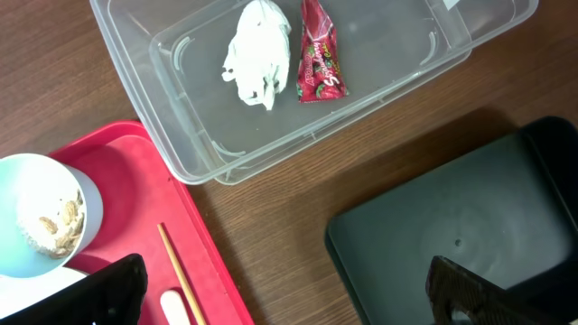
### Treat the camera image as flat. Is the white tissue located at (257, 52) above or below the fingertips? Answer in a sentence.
The white tissue located at (257, 52) appears above the fingertips in the camera image.

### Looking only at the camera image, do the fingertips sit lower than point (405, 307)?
No.

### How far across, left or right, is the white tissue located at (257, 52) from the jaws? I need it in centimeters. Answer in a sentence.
The lateral move that lines the hand up with the white tissue located at (257, 52) is 3.1 centimeters left.

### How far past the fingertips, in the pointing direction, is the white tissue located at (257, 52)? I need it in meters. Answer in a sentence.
Moving straight along its axis, the tool tip reaches the level of the white tissue located at (257, 52) after 0.244 meters.

